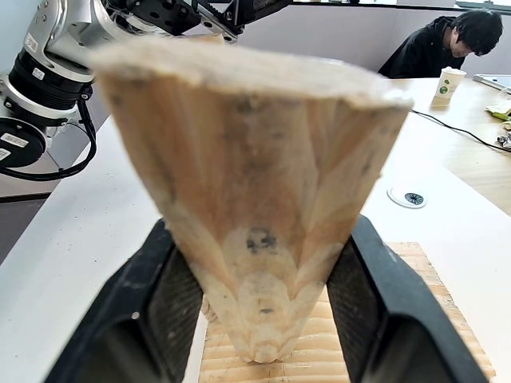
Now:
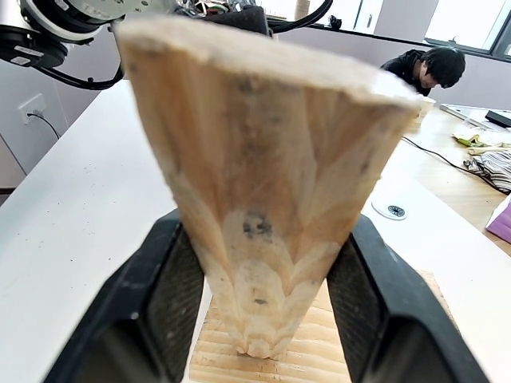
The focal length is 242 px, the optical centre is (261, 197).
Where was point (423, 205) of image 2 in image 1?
[446, 190]
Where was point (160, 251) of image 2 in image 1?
on the gripper
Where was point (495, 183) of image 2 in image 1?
out of view
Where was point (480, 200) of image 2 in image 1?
out of view
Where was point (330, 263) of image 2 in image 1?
on the gripper
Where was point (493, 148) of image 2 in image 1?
out of view
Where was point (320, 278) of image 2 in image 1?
on the gripper
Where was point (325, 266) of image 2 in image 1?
on the gripper
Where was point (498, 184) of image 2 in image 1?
out of view
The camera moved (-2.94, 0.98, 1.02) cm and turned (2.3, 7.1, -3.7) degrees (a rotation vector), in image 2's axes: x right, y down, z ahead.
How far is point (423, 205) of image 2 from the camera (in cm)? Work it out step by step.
In image 1: (446, 190)
Lens distortion: small
With the camera's turn undone = (446, 190) rotated by (-2.3, -7.1, 3.7) degrees = (402, 210)
Parallax in x = 402 - 423 = -21 px
Pixels from centre = 402 - 261 = 141 px
Depth = (focal length × move right - pixels from centre × move ahead) / parallax = (242 × (-2.94) - 141 × 1.02) / (-21) = (-711.48 - 143.82) / (-21) = -855.3 / (-21) = 40.7 cm
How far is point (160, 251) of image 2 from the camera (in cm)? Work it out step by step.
In image 1: it moves with the camera, so can't triangulate
Depth by eye ≈ 6.0 cm
